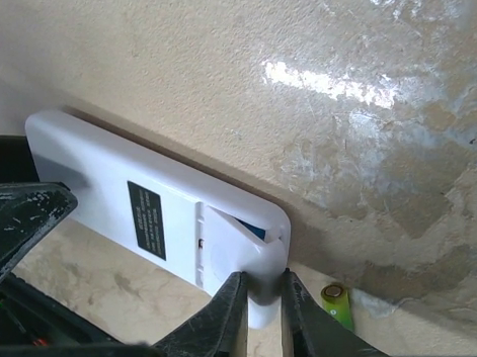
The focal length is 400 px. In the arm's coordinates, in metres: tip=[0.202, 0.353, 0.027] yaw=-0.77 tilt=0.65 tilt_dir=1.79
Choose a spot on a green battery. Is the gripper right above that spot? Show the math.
Green battery: pixel (334, 294)
Where the gripper would land: (265, 280)
Gap right in the picture ~ 0.023 m
Gap up in the picture ~ -0.007 m
Picture right, in the arm's axes = (cos(yaw), sin(yaw)) = (cos(-0.77), sin(-0.77)) = (0.718, -0.696)
Picture up, in the arm's axes = (-sin(yaw), cos(yaw)) = (0.696, 0.718)
Move = gap right * picture right + gap up * picture up = 0.023 * (0.718, -0.696) + (-0.007) * (0.696, 0.718) = (0.012, -0.021) m
New position = tip + move = (0.202, 0.353) + (0.012, -0.021) = (0.214, 0.332) m
Distance to move = sqrt(0.012**2 + (-0.021)**2) = 0.024 m
Lined up (within 0.02 m)? 0.024 >= 0.02, so no
